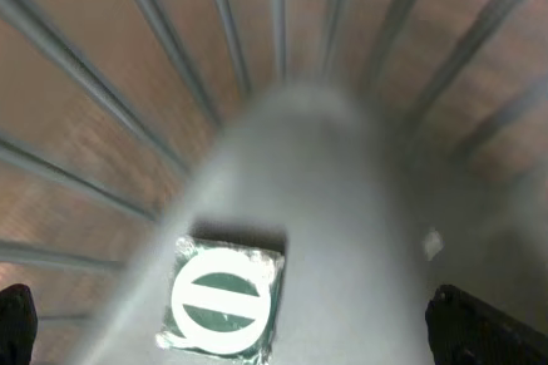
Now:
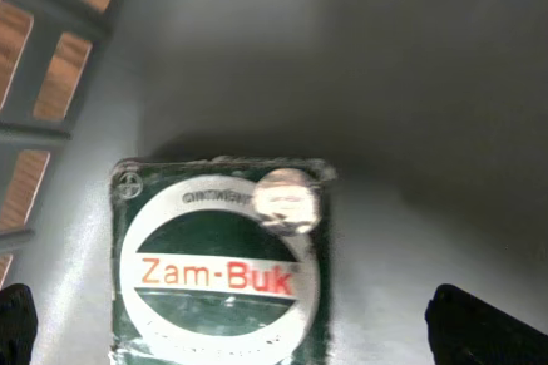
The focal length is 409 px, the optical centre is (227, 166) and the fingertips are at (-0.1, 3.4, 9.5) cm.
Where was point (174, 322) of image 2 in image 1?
[197, 322]
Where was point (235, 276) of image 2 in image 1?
[233, 297]
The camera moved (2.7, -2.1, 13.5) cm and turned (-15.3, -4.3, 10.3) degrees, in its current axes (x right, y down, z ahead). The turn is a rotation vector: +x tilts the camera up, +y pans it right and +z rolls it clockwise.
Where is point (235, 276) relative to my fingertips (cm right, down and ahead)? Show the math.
Match in image 1: (233, 297)
Lens distortion: small
Without the rotation = (233, 297) rotated by (15.3, 4.3, -10.3) degrees = (276, 179)
Parallax in y = 179 − 276 = -97 px
Pixels from centre = 179 − 166 = 13 px
Depth = (focal length × move down − pixels from centre × move ahead) / parallax = (409 × (-2.1) − 13 × 13.5) / (-97) = (-858.9 − 175.5) / (-97) = -1034.4 / (-97) = 10.7 cm
Right of the camera = (x − centre x) × depth / focal length = (235 − 227) × 10.7 / 409 = 0.2 cm
Down from the camera = (y − centre y) × depth / focal length = (276 − 166) × 10.7 / 409 = 2.9 cm
Offset = (right, down, depth) − fingertips = (0.2, 2.9, 10.7) − (-0.1, 3.4, 9.5) = (0.3, -0.5, 1.2) cm
Would closing now pinch that exact spot? maybe
